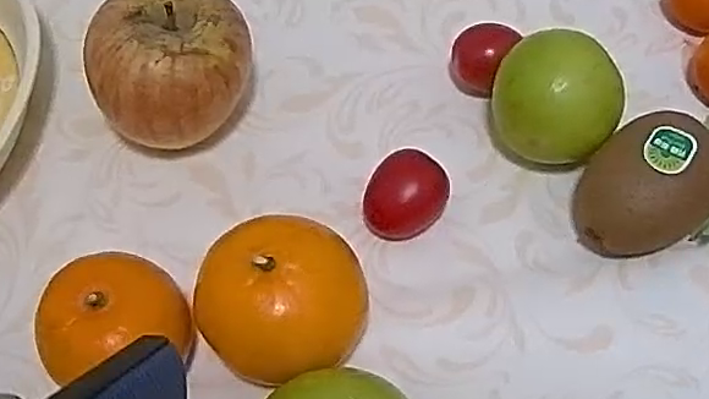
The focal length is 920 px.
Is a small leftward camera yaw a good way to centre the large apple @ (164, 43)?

Yes.

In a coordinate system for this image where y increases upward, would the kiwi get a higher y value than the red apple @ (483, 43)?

No.

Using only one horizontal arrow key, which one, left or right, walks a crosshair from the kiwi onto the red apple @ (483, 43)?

Left.

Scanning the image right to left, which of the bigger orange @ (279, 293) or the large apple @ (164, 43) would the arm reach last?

The large apple.

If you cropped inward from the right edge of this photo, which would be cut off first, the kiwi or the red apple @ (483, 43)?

The kiwi.

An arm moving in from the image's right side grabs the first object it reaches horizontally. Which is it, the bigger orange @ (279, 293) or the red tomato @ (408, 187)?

The red tomato.

